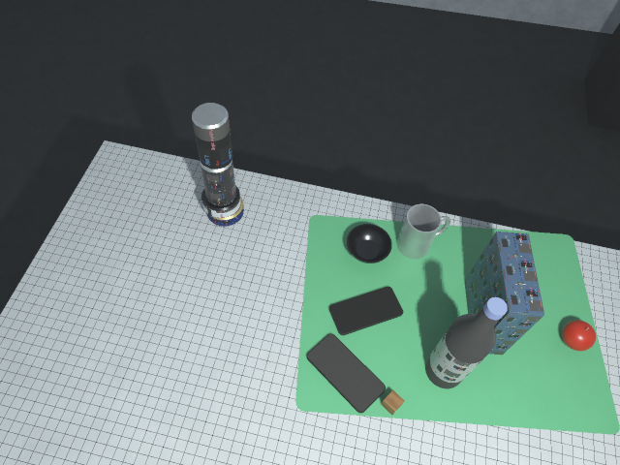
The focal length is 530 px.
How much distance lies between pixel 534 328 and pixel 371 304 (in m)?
0.344

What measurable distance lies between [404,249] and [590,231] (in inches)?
58.70

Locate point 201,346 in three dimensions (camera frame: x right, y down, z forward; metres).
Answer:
(-0.217, 0.226, 1.044)

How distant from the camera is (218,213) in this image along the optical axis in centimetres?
114.9

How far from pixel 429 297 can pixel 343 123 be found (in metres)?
1.562

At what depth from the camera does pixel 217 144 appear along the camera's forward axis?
979 millimetres

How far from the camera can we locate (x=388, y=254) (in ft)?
3.741

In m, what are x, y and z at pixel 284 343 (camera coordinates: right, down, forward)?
(-0.052, 0.223, 1.056)

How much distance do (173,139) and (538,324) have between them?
183.2 centimetres

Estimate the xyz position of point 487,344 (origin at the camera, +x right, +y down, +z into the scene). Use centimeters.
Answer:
(28.8, 18.2, 85.2)

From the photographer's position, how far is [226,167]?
1048mm

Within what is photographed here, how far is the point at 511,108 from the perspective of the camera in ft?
8.693

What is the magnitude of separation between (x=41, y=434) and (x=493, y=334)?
80.9 cm

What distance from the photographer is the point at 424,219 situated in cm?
115.8

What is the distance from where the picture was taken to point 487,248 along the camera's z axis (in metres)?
1.020

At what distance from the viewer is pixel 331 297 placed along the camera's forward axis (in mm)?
1113

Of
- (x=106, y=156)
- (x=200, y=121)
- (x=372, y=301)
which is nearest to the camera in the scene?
(x=200, y=121)

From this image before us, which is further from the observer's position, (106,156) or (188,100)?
(188,100)

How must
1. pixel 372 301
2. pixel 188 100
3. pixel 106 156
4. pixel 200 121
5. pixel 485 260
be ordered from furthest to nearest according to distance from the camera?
1. pixel 188 100
2. pixel 106 156
3. pixel 372 301
4. pixel 485 260
5. pixel 200 121

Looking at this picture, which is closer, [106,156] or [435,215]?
[435,215]

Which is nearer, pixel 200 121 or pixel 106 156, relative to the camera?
pixel 200 121

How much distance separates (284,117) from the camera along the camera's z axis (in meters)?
2.536

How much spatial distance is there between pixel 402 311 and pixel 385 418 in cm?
22.0
